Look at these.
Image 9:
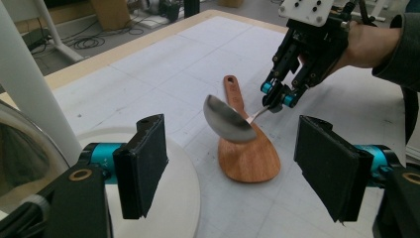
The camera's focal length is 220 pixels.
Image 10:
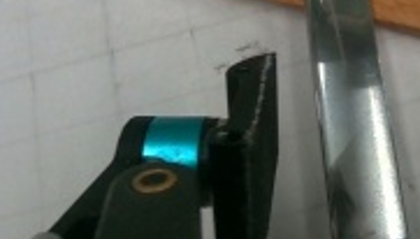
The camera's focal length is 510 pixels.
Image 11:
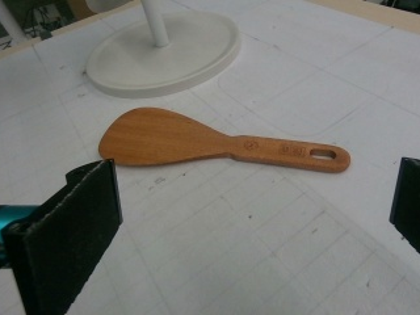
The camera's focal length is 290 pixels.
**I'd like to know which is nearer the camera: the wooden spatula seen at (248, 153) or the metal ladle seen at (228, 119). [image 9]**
the metal ladle

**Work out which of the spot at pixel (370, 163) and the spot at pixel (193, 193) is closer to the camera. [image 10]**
the spot at pixel (193, 193)

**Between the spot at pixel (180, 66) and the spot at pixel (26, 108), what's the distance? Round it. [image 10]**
4 cm

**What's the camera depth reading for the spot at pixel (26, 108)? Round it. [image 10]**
15 cm

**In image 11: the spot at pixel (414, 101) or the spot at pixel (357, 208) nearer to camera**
the spot at pixel (357, 208)

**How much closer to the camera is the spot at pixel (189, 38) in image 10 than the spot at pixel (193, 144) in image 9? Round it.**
14 cm

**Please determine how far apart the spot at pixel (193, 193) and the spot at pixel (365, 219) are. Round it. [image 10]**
3 cm

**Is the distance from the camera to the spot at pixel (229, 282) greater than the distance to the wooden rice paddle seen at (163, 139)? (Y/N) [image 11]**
N

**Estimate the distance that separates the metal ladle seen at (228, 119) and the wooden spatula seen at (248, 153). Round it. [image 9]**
7 cm

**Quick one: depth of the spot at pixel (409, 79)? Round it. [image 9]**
30 cm

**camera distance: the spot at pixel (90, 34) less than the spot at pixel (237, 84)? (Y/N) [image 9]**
N

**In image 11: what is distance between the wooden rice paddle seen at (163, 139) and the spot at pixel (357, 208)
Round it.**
17 cm

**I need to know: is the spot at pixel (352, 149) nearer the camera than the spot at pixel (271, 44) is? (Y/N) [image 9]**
Y

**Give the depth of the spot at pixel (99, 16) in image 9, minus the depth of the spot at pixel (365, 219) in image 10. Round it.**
192 cm

